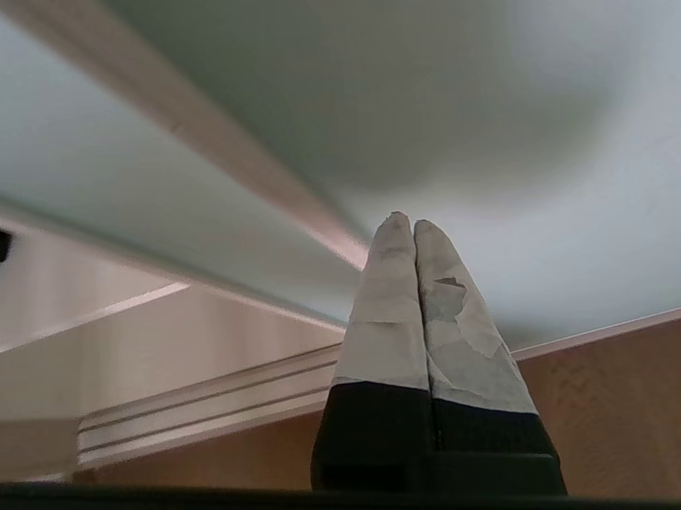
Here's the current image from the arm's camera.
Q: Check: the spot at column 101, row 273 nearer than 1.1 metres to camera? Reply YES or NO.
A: YES
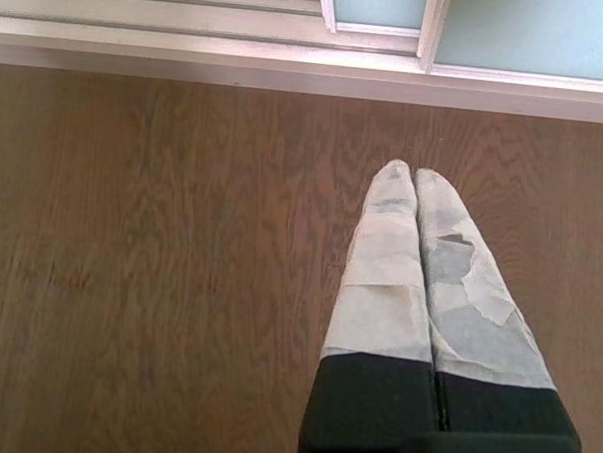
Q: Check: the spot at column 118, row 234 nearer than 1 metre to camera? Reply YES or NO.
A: YES
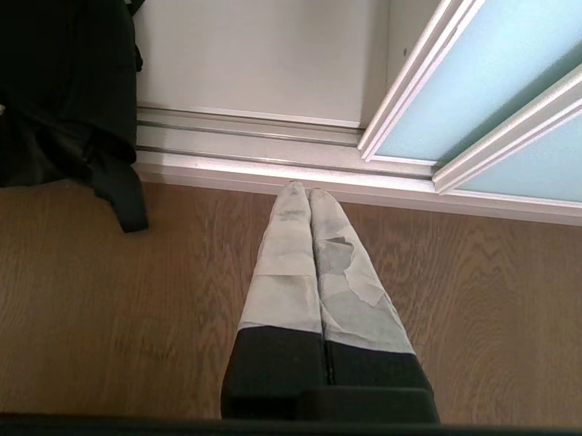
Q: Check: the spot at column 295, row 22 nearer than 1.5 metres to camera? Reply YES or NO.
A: YES
